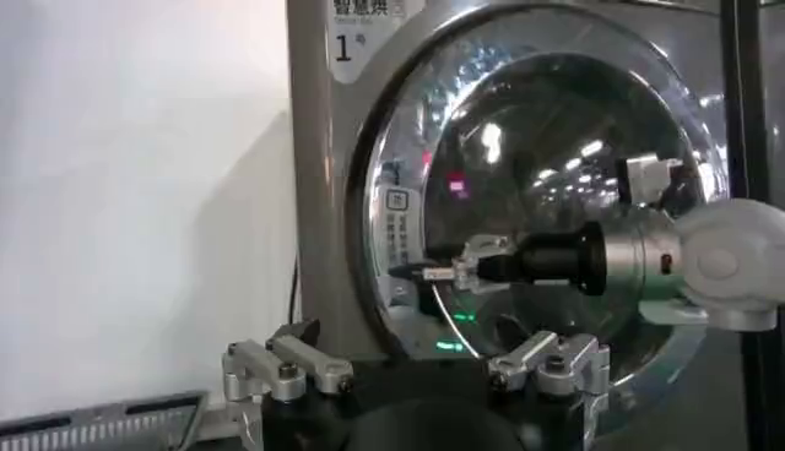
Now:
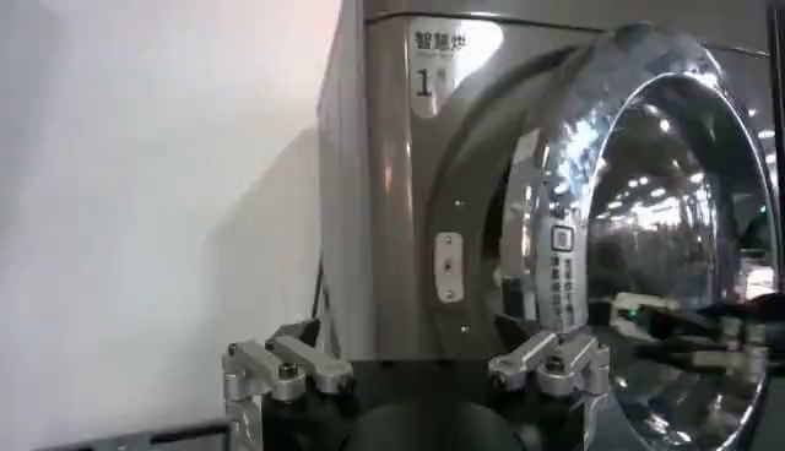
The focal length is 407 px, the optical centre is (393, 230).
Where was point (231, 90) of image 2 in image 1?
[207, 74]
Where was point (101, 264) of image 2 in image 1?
[85, 246]
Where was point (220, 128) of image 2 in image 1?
[197, 111]
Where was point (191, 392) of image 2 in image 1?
[176, 368]
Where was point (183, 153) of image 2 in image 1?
[161, 138]
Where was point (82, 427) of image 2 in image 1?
[73, 400]
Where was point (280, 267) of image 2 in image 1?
[259, 247]
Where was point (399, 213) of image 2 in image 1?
[321, 178]
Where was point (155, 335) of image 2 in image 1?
[139, 313]
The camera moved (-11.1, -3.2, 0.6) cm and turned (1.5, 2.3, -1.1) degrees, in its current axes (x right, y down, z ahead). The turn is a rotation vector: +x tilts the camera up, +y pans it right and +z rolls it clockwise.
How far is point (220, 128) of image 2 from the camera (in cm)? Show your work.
Same point in image 1: (197, 111)
Lens distortion: small
Corrected for the turn = (197, 111) rotated by (-1.5, -2.3, 1.1) degrees = (180, 116)
Disparity in x = 180 - 220 = -40 px
Pixels from centre = 180 - 393 = -213 px
Depth = (focal length × move right - pixels from centre × move ahead) / disparity = (407 × (-11.1) - (-213) × 0.6) / (-40) = (-4517.7 - (-127.8)) / (-40) = -4389.9 / (-40) = 109.7 cm
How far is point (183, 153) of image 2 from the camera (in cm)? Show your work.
Same point in image 1: (161, 138)
Lens distortion: small
Corrected for the turn = (161, 138) rotated by (-1.5, -2.3, 1.1) degrees = (142, 142)
Disparity in x = 142 - 183 = -41 px
Pixels from centre = 142 - 393 = -251 px
Depth = (focal length × move right - pixels from centre × move ahead) / disparity = (407 × (-11.1) - (-251) × 0.6) / (-41) = (-4517.7 - (-150.6)) / (-41) = -4367.1 / (-41) = 106.5 cm
